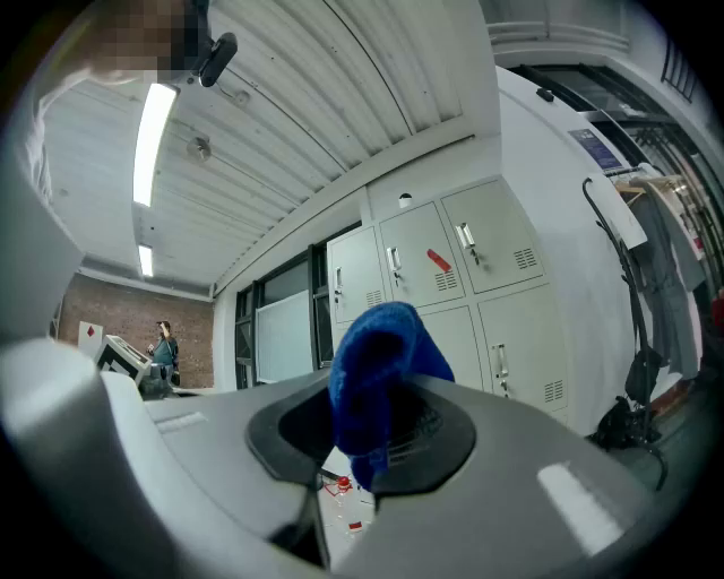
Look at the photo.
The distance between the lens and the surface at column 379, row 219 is 77.1 cm.
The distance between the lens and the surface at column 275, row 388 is 7.0 cm.
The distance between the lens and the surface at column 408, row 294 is 62.8 cm.
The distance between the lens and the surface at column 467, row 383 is 45.8 cm.
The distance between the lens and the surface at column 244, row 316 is 326.7 cm.
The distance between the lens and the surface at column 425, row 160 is 124.3 cm.
